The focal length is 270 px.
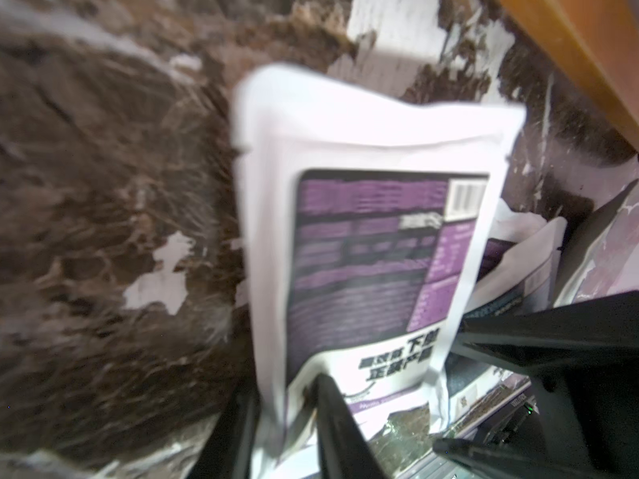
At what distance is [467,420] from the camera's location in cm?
31.1

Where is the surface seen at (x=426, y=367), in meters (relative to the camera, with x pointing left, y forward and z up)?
(-0.046, 0.126, -0.053)

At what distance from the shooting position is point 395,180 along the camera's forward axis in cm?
8.2

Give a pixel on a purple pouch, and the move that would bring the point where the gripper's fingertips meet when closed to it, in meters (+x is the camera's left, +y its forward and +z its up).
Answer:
[364, 257], offset (-0.025, -0.011, 0.045)

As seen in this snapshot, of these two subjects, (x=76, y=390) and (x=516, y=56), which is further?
(x=516, y=56)

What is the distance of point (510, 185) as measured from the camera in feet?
0.499

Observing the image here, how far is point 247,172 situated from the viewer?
0.063 metres

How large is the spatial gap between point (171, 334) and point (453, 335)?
117 millimetres

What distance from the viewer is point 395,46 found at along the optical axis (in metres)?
0.079

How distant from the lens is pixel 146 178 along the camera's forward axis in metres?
0.053

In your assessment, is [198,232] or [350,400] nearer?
[198,232]

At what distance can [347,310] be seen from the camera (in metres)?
0.088

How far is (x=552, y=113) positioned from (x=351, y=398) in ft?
0.528

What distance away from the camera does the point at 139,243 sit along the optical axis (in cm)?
5.6

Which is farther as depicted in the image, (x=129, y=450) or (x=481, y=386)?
(x=481, y=386)

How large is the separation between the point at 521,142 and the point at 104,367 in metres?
0.185

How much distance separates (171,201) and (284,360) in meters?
0.055

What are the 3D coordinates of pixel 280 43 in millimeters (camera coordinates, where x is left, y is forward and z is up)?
(9, 60, 41)
